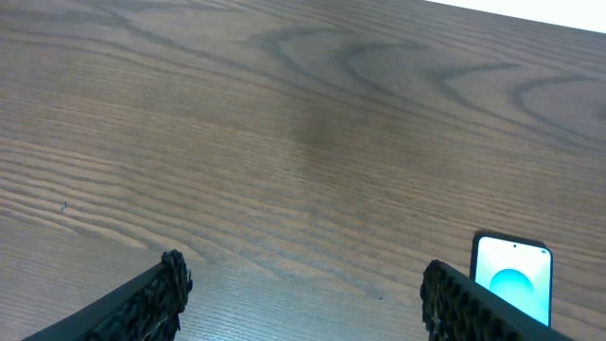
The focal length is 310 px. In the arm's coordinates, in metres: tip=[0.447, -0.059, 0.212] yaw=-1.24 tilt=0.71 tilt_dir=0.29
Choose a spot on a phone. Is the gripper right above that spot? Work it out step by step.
Phone: pixel (512, 260)
Going straight down, the gripper lands at: (296, 258)
Offset right in the image ≈ 0.212 m
Offset up in the image ≈ -0.001 m
Image right, in the arm's axes = (cos(yaw), sin(yaw)) = (cos(-1.24), sin(-1.24)) = (0.325, -0.946)
Image up, in the arm's axes = (-sin(yaw), cos(yaw)) = (0.946, 0.325)
Move = offset right · image right + offset up · image up = 0.212 · (0.325, -0.946) + (-0.001) · (0.946, 0.325) = (0.068, -0.201) m
New position = tip + move = (0.447, -0.059) + (0.068, -0.201) = (0.515, -0.260) m
Length of the move = √(0.068² + (-0.201)²) = 0.212 m
Lined up (within 0.02 m)? 0.212 ≥ 0.02, so no
